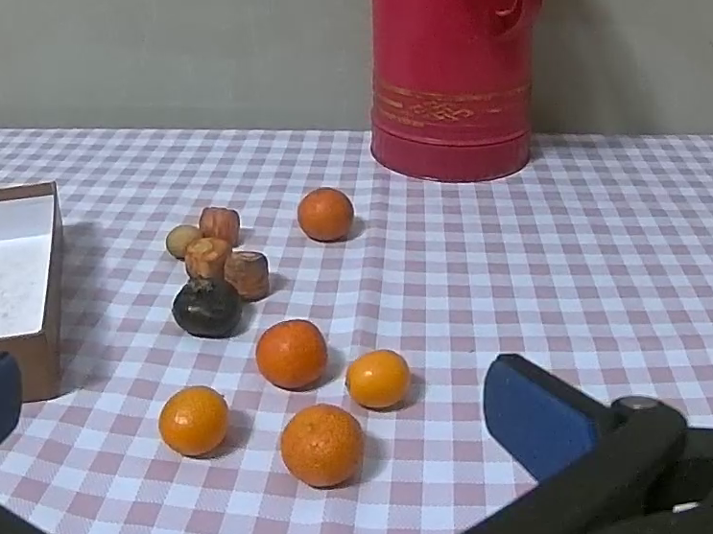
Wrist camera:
Which way in the image should the orange @ <322, 436> be dragged so it ends up nearer the dark round fruit @ <205, 307>, right or left?
left
Scanning this image left to right, as in English, would you reach the dark round fruit @ <205, 307> after or before the centre?
before
